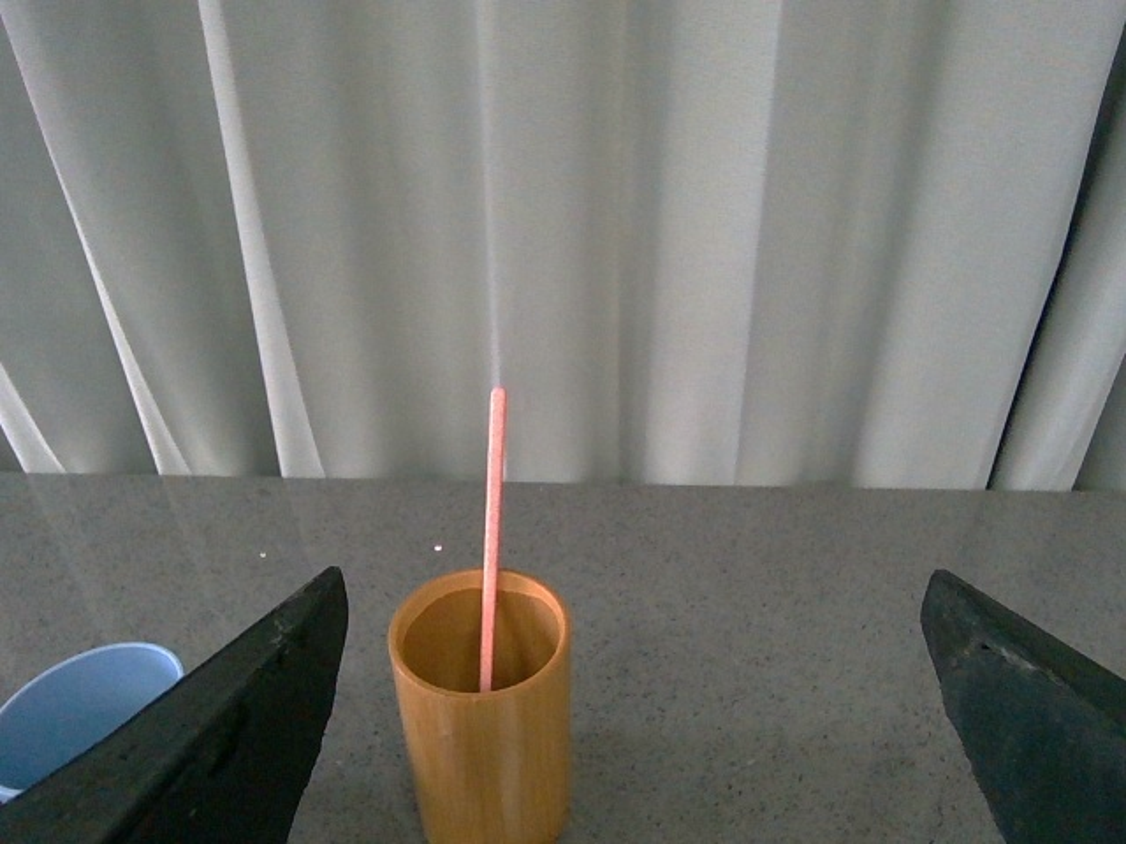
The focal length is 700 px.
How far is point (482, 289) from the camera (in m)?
0.562
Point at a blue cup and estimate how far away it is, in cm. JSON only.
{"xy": [80, 713], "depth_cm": 33.5}
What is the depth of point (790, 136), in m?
0.480
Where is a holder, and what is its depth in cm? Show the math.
Pixel: (482, 720)
Edges: (398, 706), (569, 706)
Size in the image = 569 - 398 = 171 px
Physical size ≈ 7.5 cm
Distance from the camera = focal length · physical size / size in the image = 700 · 7.5 / 171 = 30.7 cm
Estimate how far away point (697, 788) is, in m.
0.381
